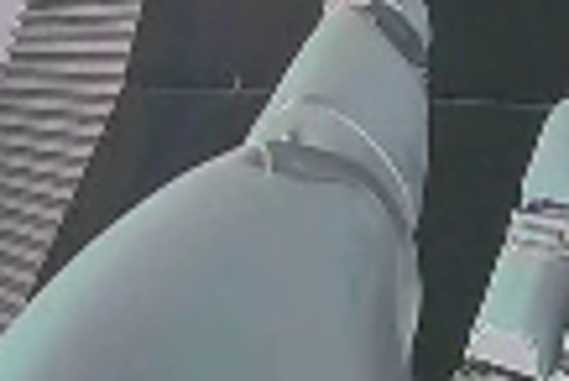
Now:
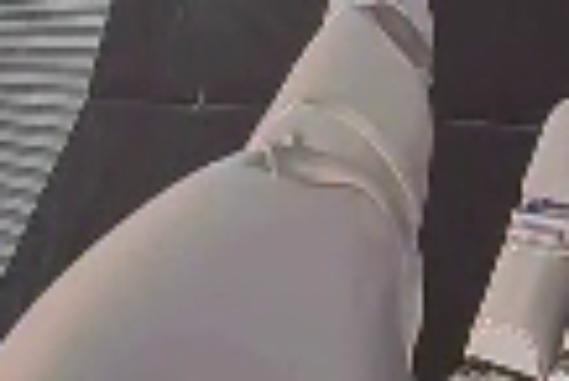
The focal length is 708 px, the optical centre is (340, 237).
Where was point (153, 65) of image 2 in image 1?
[190, 50]
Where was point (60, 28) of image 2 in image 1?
[94, 15]
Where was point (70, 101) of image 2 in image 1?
[106, 88]
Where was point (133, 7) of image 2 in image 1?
out of view
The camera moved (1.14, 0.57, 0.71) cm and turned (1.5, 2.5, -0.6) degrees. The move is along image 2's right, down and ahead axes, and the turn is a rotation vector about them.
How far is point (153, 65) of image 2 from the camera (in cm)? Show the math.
Match in image 1: (190, 50)
Lens distortion: too large to triangulate
Depth by eye: about 108.3 cm
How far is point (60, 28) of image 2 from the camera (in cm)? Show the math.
Match in image 1: (94, 15)
Lens distortion: too large to triangulate
Depth by eye: about 129.9 cm
